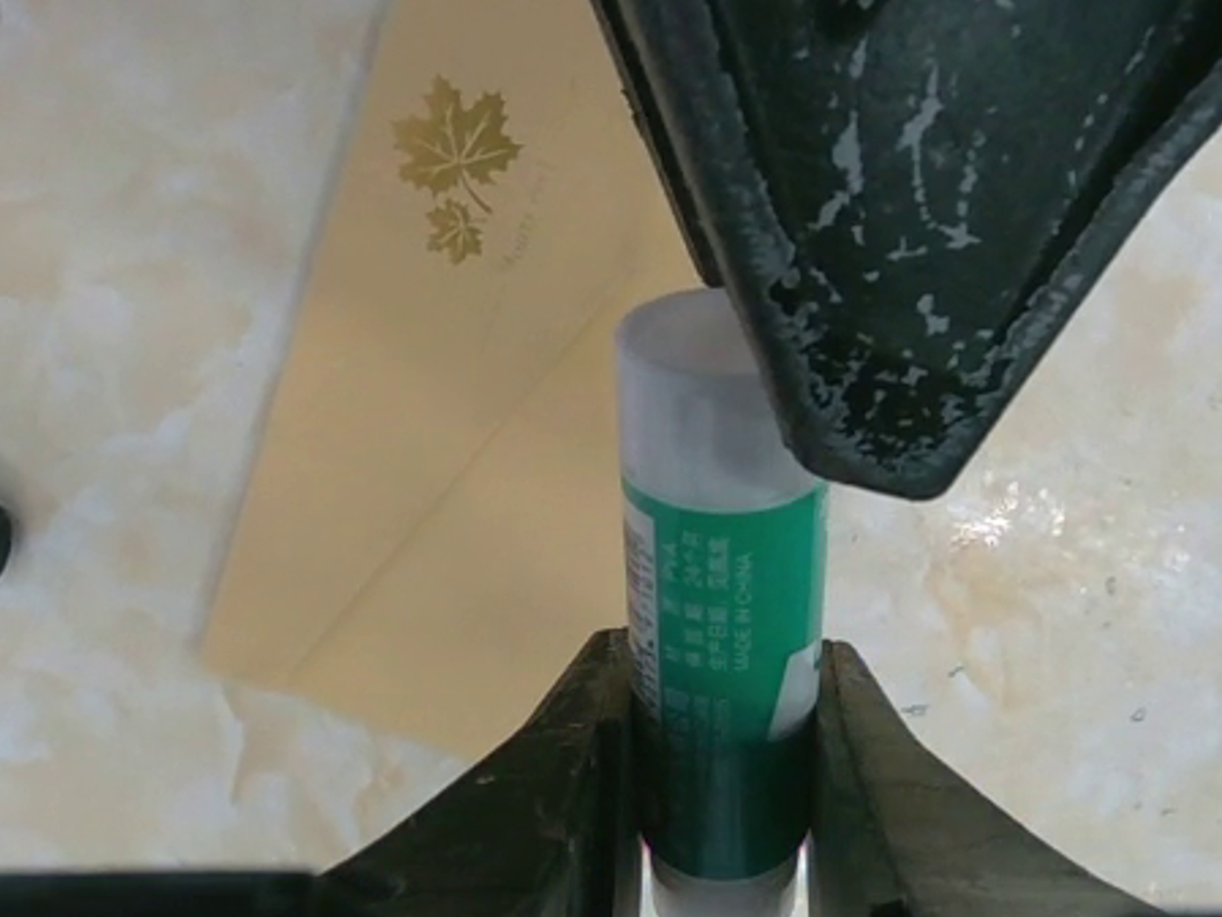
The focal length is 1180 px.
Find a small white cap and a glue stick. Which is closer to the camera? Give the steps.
Small white cap: at (725, 915), depth ≈ 12.9 cm
Glue stick: at (725, 504), depth ≈ 9.9 cm
Compare the depths: 9.9 < 12.9
Answer: glue stick
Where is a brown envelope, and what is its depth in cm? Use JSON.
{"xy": [420, 589], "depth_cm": 24.0}
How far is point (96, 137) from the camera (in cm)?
22.6
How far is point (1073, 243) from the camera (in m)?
0.07
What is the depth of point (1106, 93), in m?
0.07
